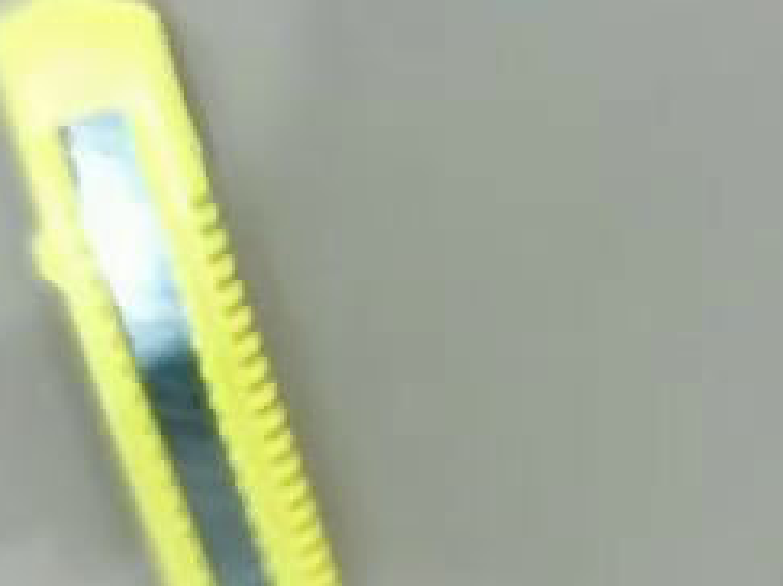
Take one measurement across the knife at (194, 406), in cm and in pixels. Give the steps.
Actual span ≈ 2.6 cm
Edge pixels: (104, 431), (275, 385)
Apparent span = sqrt((275 - 104)^2 + (431 - 385)^2) = 177 px
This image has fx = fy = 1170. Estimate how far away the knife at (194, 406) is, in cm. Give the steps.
Depth = focal length * actual span / apparent span = 1170 * 2.6 / 177 = 17.2 cm
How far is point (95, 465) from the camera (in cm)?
17.2
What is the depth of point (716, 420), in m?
0.175
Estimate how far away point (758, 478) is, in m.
0.179
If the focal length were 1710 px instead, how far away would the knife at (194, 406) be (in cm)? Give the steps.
Depth = focal length * actual span / apparent span = 1710 * 2.6 / 177 = 25.1 cm
